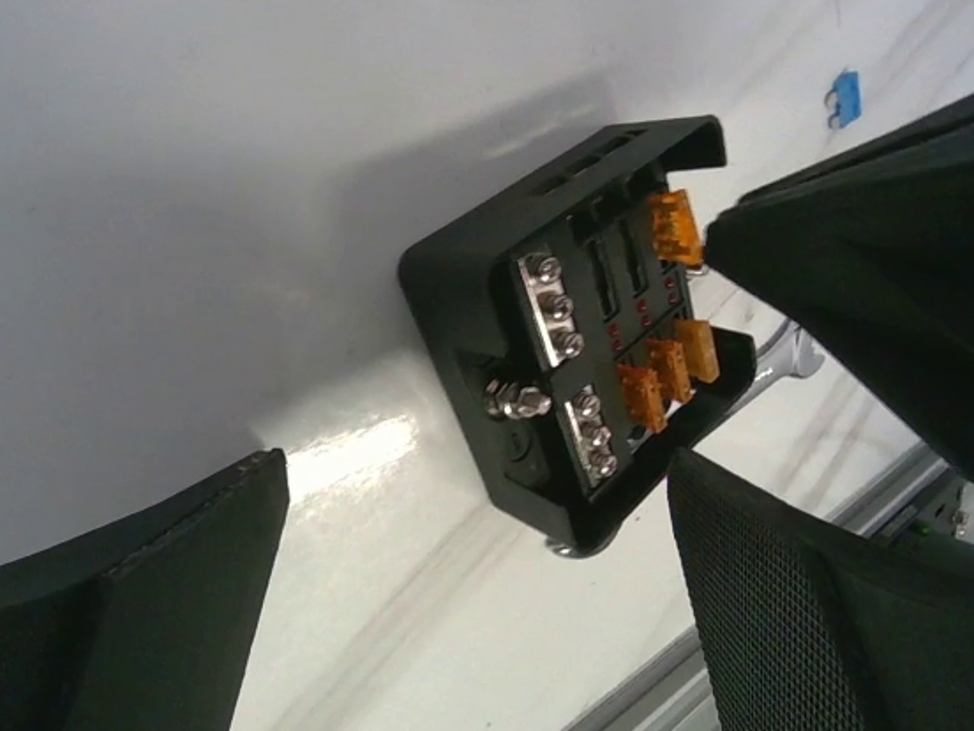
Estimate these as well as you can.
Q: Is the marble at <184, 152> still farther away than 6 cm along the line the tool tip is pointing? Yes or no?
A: No
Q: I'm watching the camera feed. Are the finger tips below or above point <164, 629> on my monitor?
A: Above
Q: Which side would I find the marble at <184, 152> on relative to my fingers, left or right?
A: left
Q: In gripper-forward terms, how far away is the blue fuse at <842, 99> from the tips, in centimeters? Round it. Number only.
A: 18
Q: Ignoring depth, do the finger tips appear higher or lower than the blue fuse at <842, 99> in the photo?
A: Lower
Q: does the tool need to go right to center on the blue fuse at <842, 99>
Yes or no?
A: Yes
